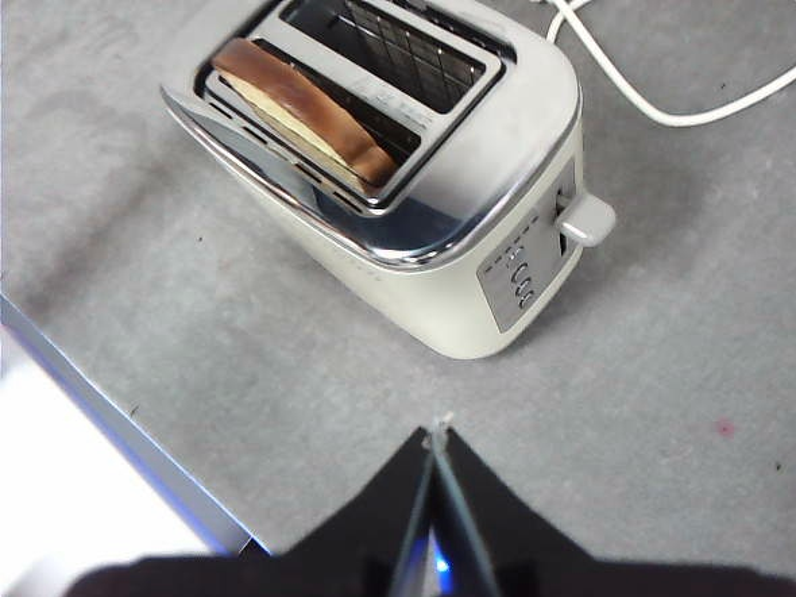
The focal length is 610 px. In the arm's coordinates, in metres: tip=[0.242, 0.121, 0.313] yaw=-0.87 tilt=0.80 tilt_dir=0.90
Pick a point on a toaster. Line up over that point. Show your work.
Toaster: at (460, 249)
Going straight down, the gripper lands at: (526, 538)
Offset right in the image ≈ -0.015 m
Offset up in the image ≈ 0.120 m
Image right, in the arm's axes = (cos(yaw), sin(yaw)) = (cos(-0.87), sin(-0.87)) = (0.645, -0.764)
Image up, in the arm's axes = (-sin(yaw), cos(yaw)) = (0.764, 0.645)
Move = offset right × image right + offset up × image up = -0.015 × (0.645, -0.764) + 0.120 × (0.764, 0.645) = (0.082, 0.089) m
New position = tip + move = (0.242, 0.121) + (0.082, 0.089) = (0.324, 0.210) m
Distance to move = √(0.082² + 0.089²) = 0.121 m
Lined up already (within 0.02 m)? 0.121 ≥ 0.02, so no
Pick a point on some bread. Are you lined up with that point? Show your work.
Bread: at (286, 100)
Going straight down, the gripper lands at: (526, 538)
Offset right in the image ≈ -0.088 m
Offset up in the image ≈ 0.176 m
Image right, in the arm's axes = (cos(yaw), sin(yaw)) = (cos(-0.87), sin(-0.87)) = (0.645, -0.764)
Image up, in the arm's axes = (-sin(yaw), cos(yaw)) = (0.764, 0.645)
Move = offset right × image right + offset up × image up = -0.088 × (0.645, -0.764) + 0.176 × (0.764, 0.645) = (0.078, 0.181) m
New position = tip + move = (0.242, 0.121) + (0.078, 0.181) = (0.320, 0.302) m
Distance to move = √(0.078² + 0.181²) = 0.197 m
Lined up (within 0.02 m)? 0.197 ≥ 0.02, so no
